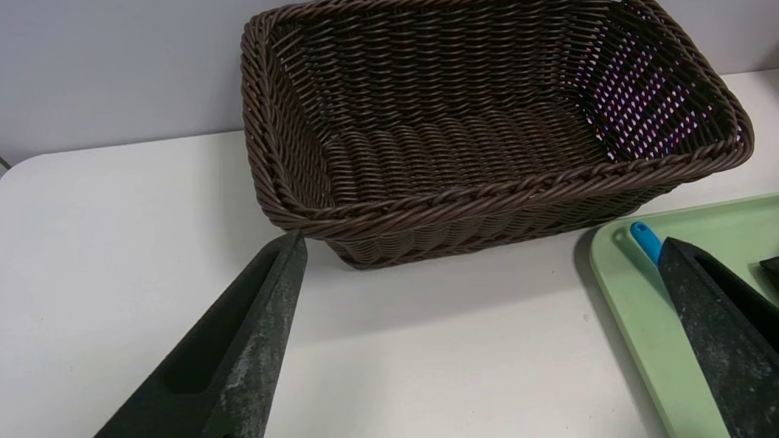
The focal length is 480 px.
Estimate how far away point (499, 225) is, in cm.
31.2
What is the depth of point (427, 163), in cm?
38.4
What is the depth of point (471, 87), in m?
0.400
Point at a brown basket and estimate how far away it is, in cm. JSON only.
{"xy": [490, 195], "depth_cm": 25.1}
